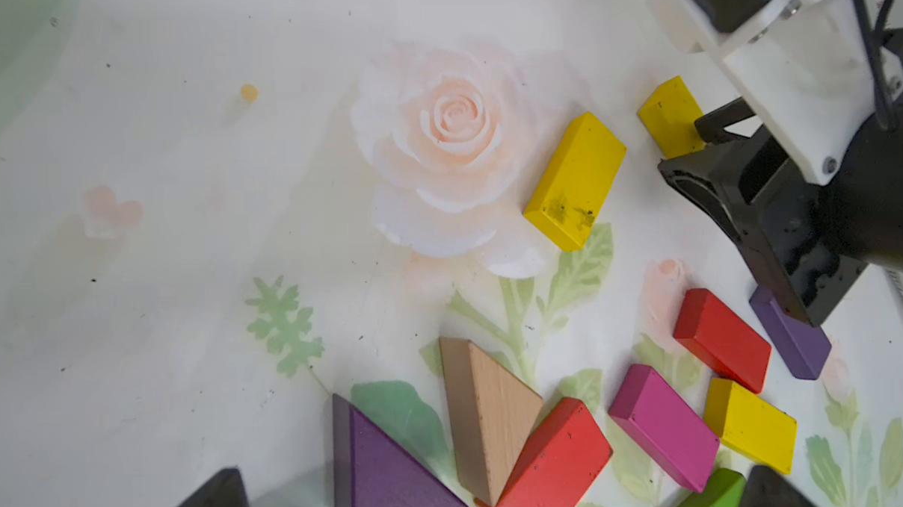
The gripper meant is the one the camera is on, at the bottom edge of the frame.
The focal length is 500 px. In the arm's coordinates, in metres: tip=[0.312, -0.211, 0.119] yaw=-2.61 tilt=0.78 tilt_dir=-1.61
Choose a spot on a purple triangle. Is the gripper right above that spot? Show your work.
Purple triangle: at (380, 479)
Where the gripper would land: (361, 401)
Offset right in the image: about 0.001 m
Offset up in the image: about -0.019 m
Image right, in the arm's axes = (cos(yaw), sin(yaw)) = (cos(-2.61), sin(-2.61)) = (-0.862, -0.507)
Image up, in the arm's axes = (-sin(yaw), cos(yaw)) = (0.507, -0.862)
Move = offset right * image right + offset up * image up = 0.001 * (-0.862, -0.507) + (-0.019) * (0.507, -0.862) = (-0.010, 0.016) m
Target = tip + move = (0.312, -0.211) + (-0.010, 0.016) = (0.302, -0.195) m
Distance to move = sqrt((-0.010)^2 + 0.016^2) = 0.019 m
Lined up (within 0.02 m)? 0.019 < 0.02, so yes
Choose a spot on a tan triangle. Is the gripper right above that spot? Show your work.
Tan triangle: at (485, 414)
Where the gripper would land: (361, 401)
Offset right in the image: about 0.040 m
Offset up in the image: about -0.004 m
Image right, in the arm's axes = (cos(yaw), sin(yaw)) = (cos(-2.61), sin(-2.61)) = (-0.862, -0.507)
Image up, in the arm's axes = (-sin(yaw), cos(yaw)) = (0.507, -0.862)
Move = offset right * image right + offset up * image up = 0.040 * (-0.862, -0.507) + (-0.004) * (0.507, -0.862) = (-0.037, -0.017) m
Target = tip + move = (0.312, -0.211) + (-0.037, -0.017) = (0.275, -0.228) m
Distance to move = sqrt((-0.037)^2 + (-0.017)^2) = 0.041 m
Lined up (within 0.02 m)? 0.041 >= 0.02, so no
